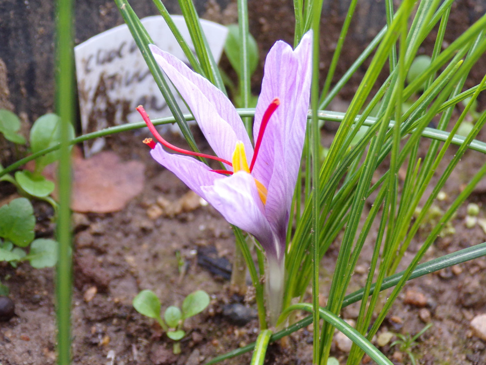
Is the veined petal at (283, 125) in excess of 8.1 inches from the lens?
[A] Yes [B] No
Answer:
[B] No
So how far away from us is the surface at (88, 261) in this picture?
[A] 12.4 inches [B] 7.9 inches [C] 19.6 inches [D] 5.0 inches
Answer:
[B] 7.9 inches
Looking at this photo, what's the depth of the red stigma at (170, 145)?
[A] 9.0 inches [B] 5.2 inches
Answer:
[B] 5.2 inches
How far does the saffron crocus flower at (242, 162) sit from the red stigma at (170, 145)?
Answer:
0.6 inches
